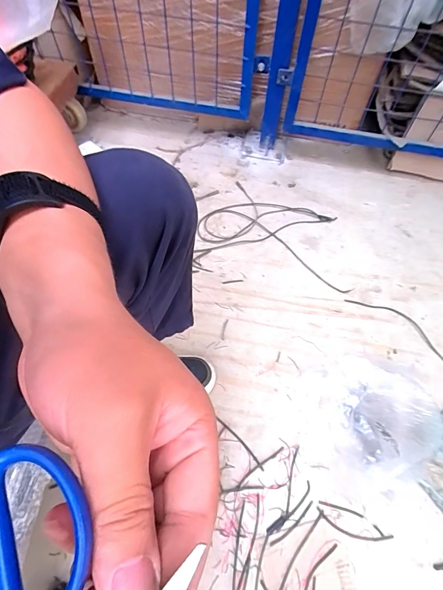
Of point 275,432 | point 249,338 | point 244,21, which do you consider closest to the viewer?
point 275,432

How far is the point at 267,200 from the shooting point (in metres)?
0.97

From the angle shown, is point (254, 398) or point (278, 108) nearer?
point (254, 398)

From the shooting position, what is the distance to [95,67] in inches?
41.27

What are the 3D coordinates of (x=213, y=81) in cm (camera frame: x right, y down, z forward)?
(-2.3, -65.6, 100.2)

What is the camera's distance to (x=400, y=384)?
58.6 centimetres

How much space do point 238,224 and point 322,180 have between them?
32.5 cm

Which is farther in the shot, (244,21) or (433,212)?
(433,212)

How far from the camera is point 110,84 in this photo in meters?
1.06

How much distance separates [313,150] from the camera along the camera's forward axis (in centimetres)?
108.5

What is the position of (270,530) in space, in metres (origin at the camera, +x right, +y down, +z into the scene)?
(0.083, 0.402, 0.556)

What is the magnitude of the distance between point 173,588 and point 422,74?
1081mm

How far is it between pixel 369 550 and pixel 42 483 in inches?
20.85

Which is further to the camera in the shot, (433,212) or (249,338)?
(433,212)

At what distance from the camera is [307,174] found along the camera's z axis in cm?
103.1

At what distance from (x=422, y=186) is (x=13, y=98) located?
1101mm

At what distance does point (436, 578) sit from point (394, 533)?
0.08 m

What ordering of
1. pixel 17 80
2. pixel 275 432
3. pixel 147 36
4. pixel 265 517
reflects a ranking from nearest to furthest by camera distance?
pixel 17 80, pixel 265 517, pixel 275 432, pixel 147 36

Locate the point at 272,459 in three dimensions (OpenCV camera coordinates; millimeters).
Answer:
(96, 308, 613)

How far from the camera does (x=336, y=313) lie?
77.9cm

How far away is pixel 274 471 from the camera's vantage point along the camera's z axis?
0.60 m

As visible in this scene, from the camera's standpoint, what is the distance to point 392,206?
959 millimetres

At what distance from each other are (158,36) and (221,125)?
305 mm
